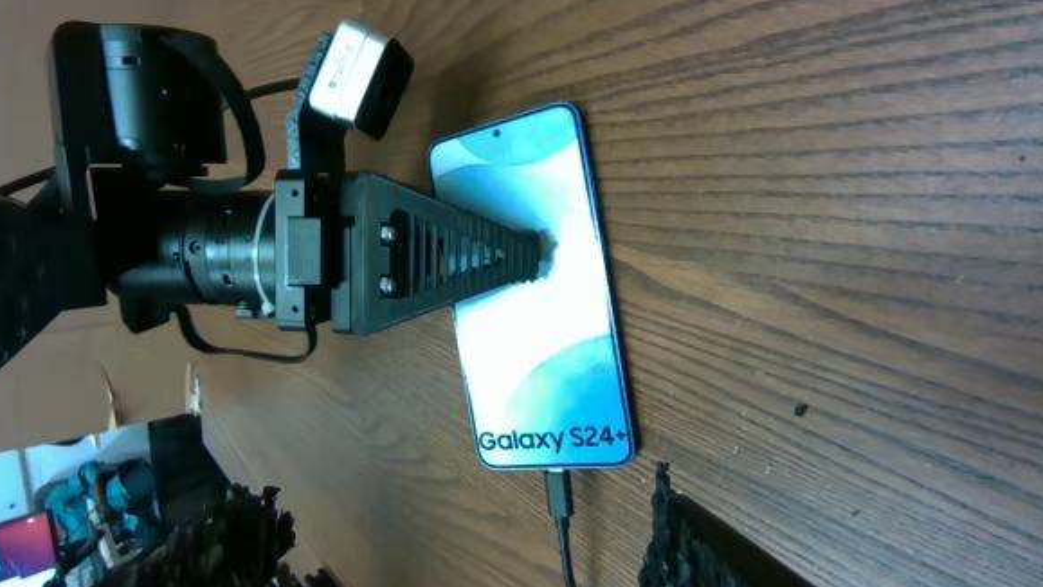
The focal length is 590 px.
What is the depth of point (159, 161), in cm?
25.1
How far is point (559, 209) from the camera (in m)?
0.255
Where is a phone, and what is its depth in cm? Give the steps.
Location: (539, 344)
Opposite edges: (503, 121), (558, 467)
Size in pixels = √((558 − 503)² + (467 − 121)²) = 350 px
True size ≈ 16.0 cm
Distance = focal length × true size ÷ size in pixels = 590 × 16.0 ÷ 350 = 27.0 cm
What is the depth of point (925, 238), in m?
0.165
